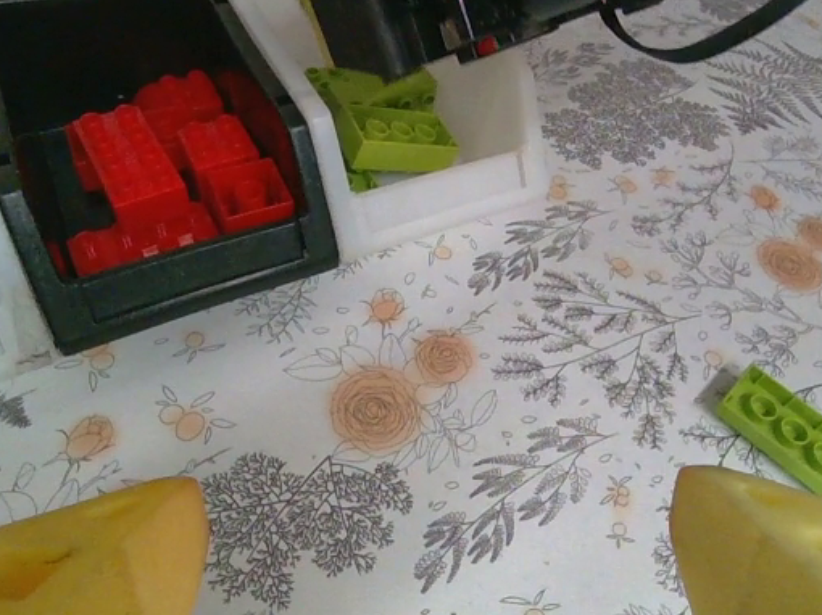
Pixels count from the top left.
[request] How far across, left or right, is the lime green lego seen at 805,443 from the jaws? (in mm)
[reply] Right: 167 millimetres.
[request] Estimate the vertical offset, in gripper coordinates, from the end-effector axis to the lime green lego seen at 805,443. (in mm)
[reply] Down: 118 millimetres.
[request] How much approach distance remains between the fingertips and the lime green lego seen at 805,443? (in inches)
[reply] 6 inches.
